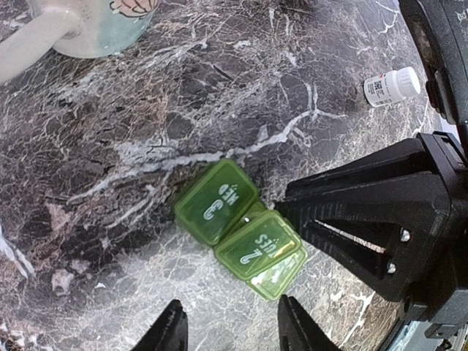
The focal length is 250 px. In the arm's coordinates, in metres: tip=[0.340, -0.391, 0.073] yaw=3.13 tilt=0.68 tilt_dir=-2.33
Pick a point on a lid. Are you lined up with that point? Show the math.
Lid: at (252, 248)
Where the gripper would land if it went straight down: (188, 272)
Offset right in the picture: about 0.023 m
Offset up in the picture: about 0.019 m
Picture right, in the arm's axes = (cos(yaw), sin(yaw)) = (cos(3.13), sin(3.13)) = (-1.000, 0.012)
Picture up, in the arm's axes = (-sin(yaw), cos(yaw)) = (-0.012, -1.000)
Move = offset right * picture right + offset up * picture up = 0.023 * (-1.000, 0.012) + 0.019 * (-0.012, -1.000) = (-0.023, -0.019) m
Goal = tip + move = (0.340, -0.391) + (-0.023, -0.019) = (0.317, -0.410) m
Length of the move = sqrt((-0.023)^2 + (-0.019)^2) = 0.030 m
Lined up (within 0.02 m)? 0.030 >= 0.02, so no
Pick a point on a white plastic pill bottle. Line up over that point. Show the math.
White plastic pill bottle: at (395, 85)
Where the gripper would land if it went straight down: (188, 272)
Offset right in the picture: about 0.193 m
Offset up in the picture: about 0.146 m
Picture right, in the arm's axes = (cos(yaw), sin(yaw)) = (cos(3.13), sin(3.13)) = (-1.000, 0.012)
Picture up, in the arm's axes = (-sin(yaw), cos(yaw)) = (-0.012, -1.000)
Move = offset right * picture right + offset up * picture up = 0.193 * (-1.000, 0.012) + 0.146 * (-0.012, -1.000) = (-0.195, -0.144) m
Goal = tip + move = (0.340, -0.391) + (-0.195, -0.144) = (0.145, -0.535) m
Length of the move = sqrt((-0.195)^2 + (-0.144)^2) = 0.242 m
Lined up to begin with (within 0.02 m)? 0.242 >= 0.02, so no
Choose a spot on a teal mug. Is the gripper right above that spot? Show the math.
Teal mug: at (80, 28)
Where the gripper would land if it went straight down: (188, 272)
Offset right in the picture: about -0.064 m
Offset up in the picture: about 0.119 m
Picture right, in the arm's axes = (cos(yaw), sin(yaw)) = (cos(3.13), sin(3.13)) = (-1.000, 0.012)
Picture up, in the arm's axes = (-sin(yaw), cos(yaw)) = (-0.012, -1.000)
Move = offset right * picture right + offset up * picture up = -0.064 * (-1.000, 0.012) + 0.119 * (-0.012, -1.000) = (0.063, -0.120) m
Goal = tip + move = (0.340, -0.391) + (0.063, -0.120) = (0.403, -0.511) m
Length of the move = sqrt(0.063^2 + (-0.120)^2) = 0.136 m
Lined up (within 0.02 m)? 0.136 >= 0.02, so no
